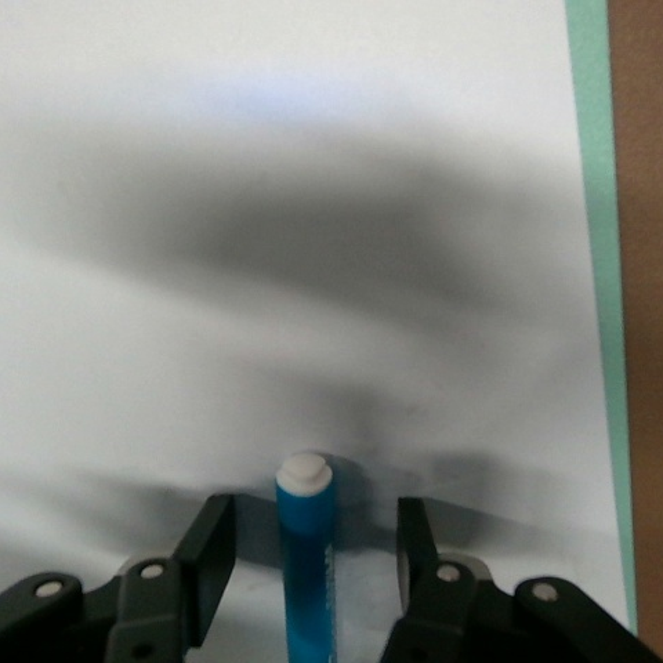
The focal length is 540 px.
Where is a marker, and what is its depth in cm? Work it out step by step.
Location: (305, 489)
Opposite edges: (282, 558), (332, 558)
Size in the image = 332 - 282 = 50 px
Actual size ≈ 1.4 cm
Distance = focal length * actual size / size in the image = 540 * 1.4 / 50 = 15.1 cm
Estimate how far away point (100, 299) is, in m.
0.14
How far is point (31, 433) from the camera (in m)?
0.15
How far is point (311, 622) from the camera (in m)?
0.16
